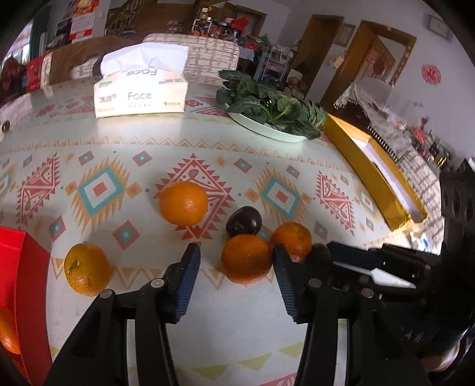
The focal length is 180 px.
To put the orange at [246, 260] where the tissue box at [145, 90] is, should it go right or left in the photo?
left
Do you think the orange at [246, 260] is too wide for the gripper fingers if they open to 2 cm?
yes
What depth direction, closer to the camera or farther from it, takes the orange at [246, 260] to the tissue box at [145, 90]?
farther
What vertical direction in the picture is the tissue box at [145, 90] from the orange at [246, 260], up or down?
up
